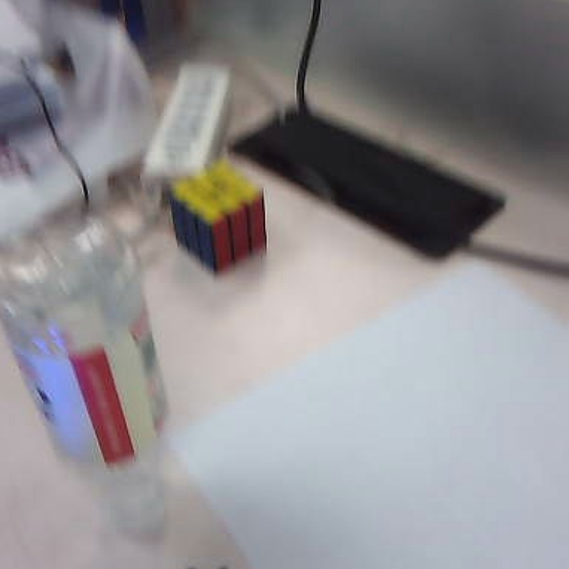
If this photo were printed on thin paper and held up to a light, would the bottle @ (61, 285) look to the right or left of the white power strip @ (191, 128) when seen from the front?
left
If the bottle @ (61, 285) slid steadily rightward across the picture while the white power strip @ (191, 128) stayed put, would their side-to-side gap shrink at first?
yes
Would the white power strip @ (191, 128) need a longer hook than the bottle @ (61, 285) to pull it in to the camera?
yes
